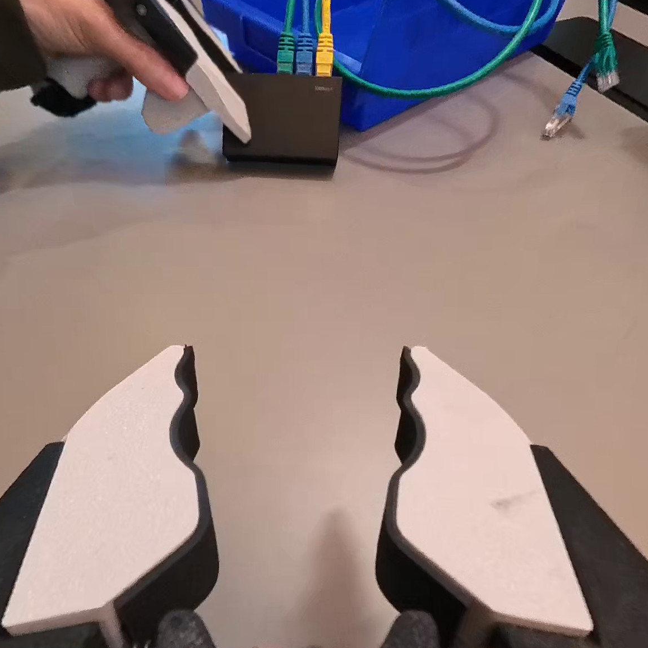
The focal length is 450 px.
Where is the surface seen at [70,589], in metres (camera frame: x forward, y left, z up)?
(0.057, 0.036, -0.038)

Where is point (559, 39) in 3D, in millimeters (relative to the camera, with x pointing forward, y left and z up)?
(524, -239, 285)

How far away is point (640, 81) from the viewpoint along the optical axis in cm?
47.1

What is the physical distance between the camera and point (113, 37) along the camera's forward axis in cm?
28.8

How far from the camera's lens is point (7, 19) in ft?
0.907

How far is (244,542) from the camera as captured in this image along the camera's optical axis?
0.184 meters

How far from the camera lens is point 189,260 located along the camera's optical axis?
292 millimetres

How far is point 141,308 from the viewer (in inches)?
10.43

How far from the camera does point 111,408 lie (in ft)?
0.310

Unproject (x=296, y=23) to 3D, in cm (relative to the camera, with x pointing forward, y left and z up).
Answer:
(44.9, 2.9, 26.7)

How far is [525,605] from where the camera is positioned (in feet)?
0.197

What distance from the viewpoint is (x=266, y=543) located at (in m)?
0.184
